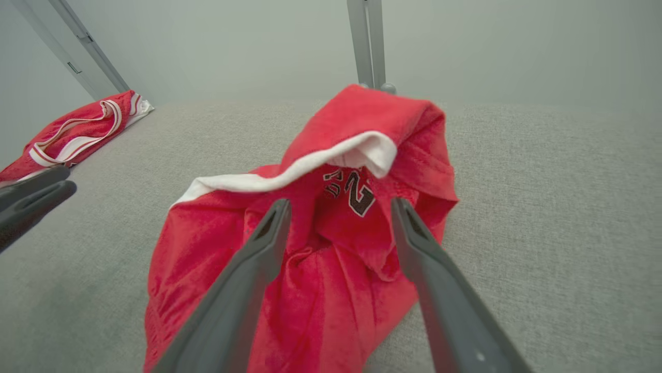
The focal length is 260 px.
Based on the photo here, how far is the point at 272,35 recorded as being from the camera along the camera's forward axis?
2.212ft

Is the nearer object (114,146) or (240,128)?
(240,128)

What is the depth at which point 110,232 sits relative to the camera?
0.273 meters

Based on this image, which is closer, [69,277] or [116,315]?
[116,315]

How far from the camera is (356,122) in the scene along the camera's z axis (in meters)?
0.111

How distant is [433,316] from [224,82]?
37.53 inches

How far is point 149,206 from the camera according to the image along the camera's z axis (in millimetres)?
286

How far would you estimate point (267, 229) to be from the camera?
92 millimetres

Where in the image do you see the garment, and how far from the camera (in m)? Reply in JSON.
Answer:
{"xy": [320, 249], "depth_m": 0.175}

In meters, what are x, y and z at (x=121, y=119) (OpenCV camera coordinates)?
(-0.403, -0.130, 0.482)

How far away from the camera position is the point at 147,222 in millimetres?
268

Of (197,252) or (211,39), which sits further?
(211,39)

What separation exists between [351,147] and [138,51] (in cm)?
114.1

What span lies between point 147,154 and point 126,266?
0.207 meters

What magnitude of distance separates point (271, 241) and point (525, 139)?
0.275 metres

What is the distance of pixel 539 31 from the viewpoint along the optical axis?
472 mm

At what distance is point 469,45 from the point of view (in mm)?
532

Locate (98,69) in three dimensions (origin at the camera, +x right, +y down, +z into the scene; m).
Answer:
(-0.855, -0.433, 0.901)
